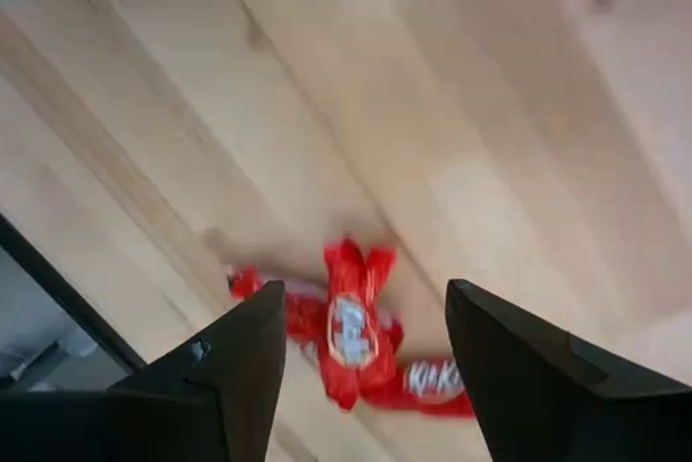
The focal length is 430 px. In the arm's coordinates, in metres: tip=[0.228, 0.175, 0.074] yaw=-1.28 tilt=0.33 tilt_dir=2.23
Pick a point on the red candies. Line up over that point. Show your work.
Red candies: at (353, 335)
Where the gripper would land: (423, 190)
Offset right in the picture ≈ -0.020 m
Offset up in the picture ≈ -0.056 m
Picture right, in the arm's axes = (cos(yaw), sin(yaw)) = (cos(-1.28), sin(-1.28)) = (0.287, -0.958)
Picture up, in the arm's axes = (-sin(yaw), cos(yaw)) = (0.958, 0.287)
Move = offset right × picture right + offset up × picture up = -0.020 × (0.287, -0.958) + (-0.056) × (0.958, 0.287) = (-0.059, 0.003) m
New position = tip + move = (0.228, 0.175) + (-0.059, 0.003) = (0.169, 0.178) m
Length of the move = √((-0.059)² + 0.003²) = 0.059 m
Lined up before moving (within 0.02 m)? 0.059 ≥ 0.02, so no
